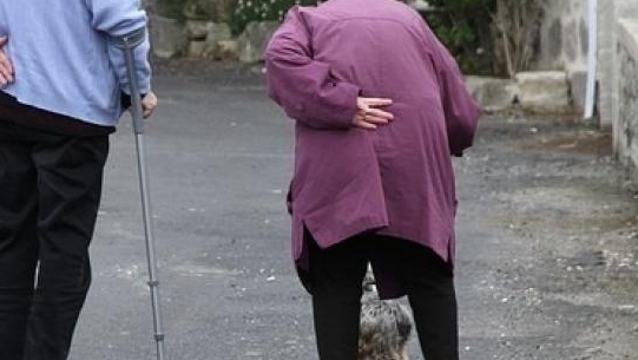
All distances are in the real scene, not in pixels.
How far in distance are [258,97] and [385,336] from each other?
641 inches

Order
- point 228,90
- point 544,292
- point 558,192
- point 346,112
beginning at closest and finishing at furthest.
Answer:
point 346,112 < point 544,292 < point 558,192 < point 228,90

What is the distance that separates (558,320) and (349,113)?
3.48 m

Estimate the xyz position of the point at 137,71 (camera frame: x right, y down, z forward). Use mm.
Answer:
(-546, -326, 10773)

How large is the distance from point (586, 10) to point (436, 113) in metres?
14.1

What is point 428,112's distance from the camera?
10.1 metres

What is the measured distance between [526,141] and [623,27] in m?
1.71

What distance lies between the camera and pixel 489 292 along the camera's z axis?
14.2 meters

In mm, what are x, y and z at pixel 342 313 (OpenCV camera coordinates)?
(67, 381, 10249)

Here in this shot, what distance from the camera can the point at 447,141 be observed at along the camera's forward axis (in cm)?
1026

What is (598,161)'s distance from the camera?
20854 millimetres

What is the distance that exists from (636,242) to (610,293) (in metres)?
1.96

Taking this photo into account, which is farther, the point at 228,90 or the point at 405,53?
the point at 228,90

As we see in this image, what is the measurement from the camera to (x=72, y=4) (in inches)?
416

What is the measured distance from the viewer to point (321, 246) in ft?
32.8

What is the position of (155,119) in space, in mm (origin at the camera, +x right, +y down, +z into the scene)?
(-1105, -405, 24170)

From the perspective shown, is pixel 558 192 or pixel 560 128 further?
pixel 560 128

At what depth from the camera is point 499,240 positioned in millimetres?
16399

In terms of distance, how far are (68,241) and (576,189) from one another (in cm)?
864

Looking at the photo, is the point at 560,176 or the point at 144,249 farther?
the point at 560,176

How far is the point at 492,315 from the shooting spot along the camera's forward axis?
1339 cm

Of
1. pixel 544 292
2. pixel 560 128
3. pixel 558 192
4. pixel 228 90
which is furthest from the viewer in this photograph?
pixel 228 90

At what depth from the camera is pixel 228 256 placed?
15521mm
